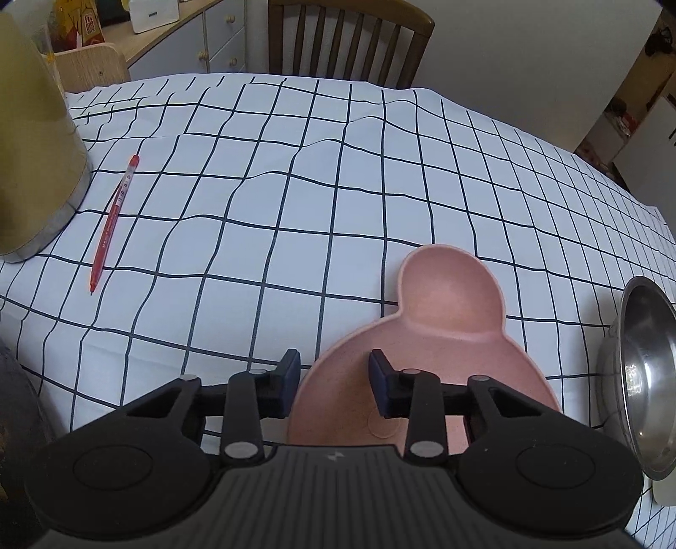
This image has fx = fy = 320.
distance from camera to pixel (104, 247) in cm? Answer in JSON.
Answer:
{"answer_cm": 18.8}
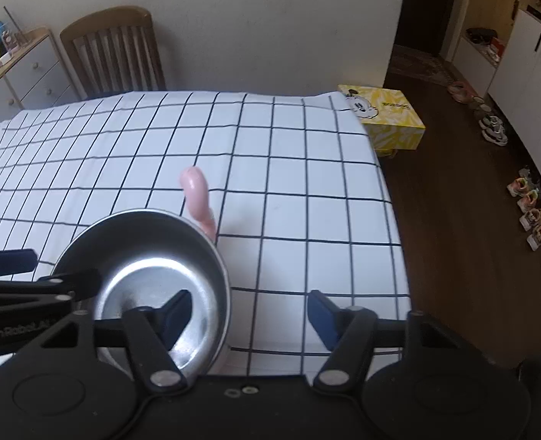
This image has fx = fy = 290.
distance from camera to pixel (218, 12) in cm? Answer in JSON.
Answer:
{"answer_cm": 74.4}
